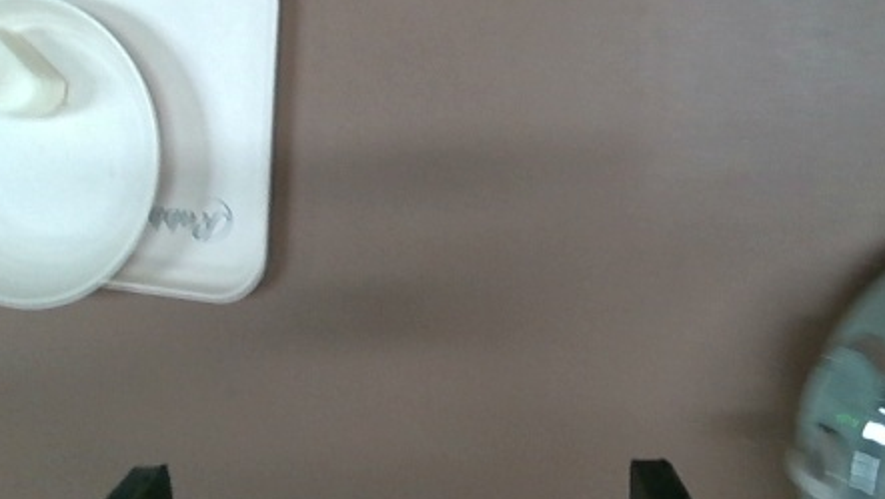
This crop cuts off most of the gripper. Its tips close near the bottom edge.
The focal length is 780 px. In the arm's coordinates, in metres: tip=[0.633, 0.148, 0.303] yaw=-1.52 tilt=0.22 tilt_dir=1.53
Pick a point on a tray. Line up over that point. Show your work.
Tray: pixel (219, 49)
Spot straight below the gripper: (544, 243)
Gap right in the image ≈ -0.202 m
Gap up in the image ≈ 0.120 m
Image right, in the arm's axes = (cos(yaw), sin(yaw)) = (cos(-1.52), sin(-1.52)) = (0.051, -0.999)
Image up, in the arm's axes = (-sin(yaw), cos(yaw)) = (0.999, 0.051)
Move = gap right · image right + gap up · image up = -0.202 · (0.051, -0.999) + 0.120 · (0.999, 0.051) = (0.110, 0.208) m
Target = tip + move = (0.633, 0.148) + (0.110, 0.208) = (0.743, 0.356) m
Length of the move = √(0.110² + 0.208²) = 0.235 m
Lined up to begin with (within 0.02 m)? 0.235 ≥ 0.02, so no
